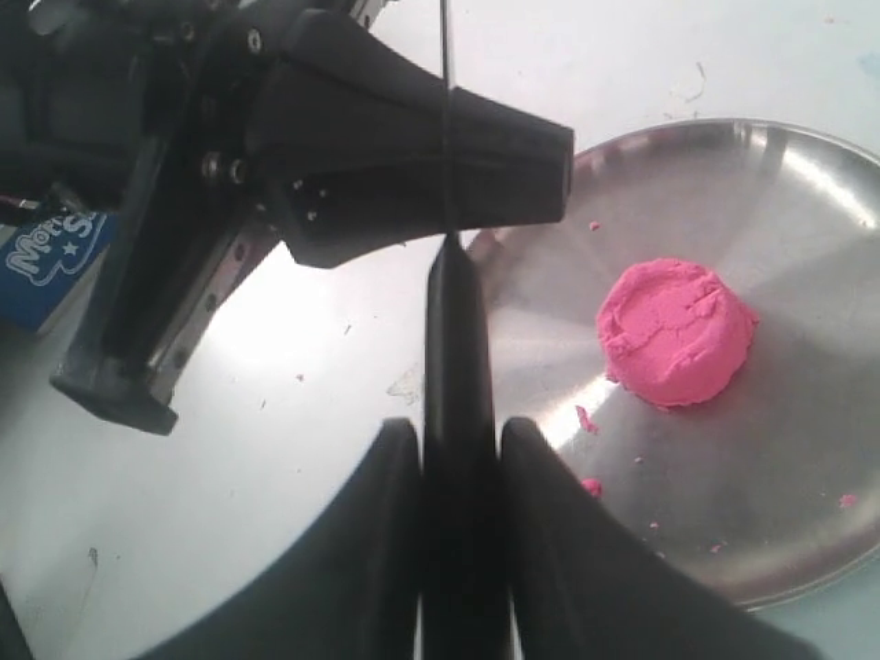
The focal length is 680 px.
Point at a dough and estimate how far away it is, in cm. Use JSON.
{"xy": [677, 333], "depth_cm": 31.5}
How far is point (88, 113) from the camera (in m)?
0.178
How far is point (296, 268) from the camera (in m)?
0.522
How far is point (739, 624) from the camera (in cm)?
5.8
